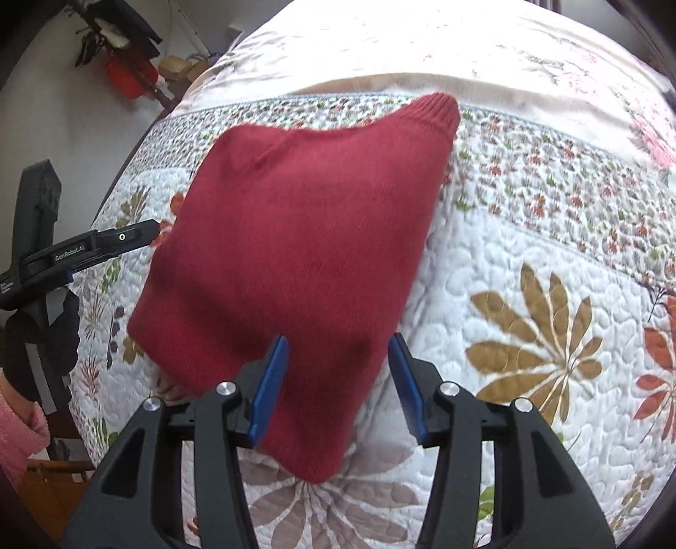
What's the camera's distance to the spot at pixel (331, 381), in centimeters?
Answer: 13.8 centimeters
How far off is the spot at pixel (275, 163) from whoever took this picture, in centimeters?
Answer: 21.4 centimeters
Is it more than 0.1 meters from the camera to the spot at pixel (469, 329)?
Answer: Yep
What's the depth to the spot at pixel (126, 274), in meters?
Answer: 0.280 meters
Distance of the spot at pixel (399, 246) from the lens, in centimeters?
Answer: 15.7 centimeters
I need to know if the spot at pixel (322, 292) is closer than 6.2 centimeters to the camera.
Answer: Nope
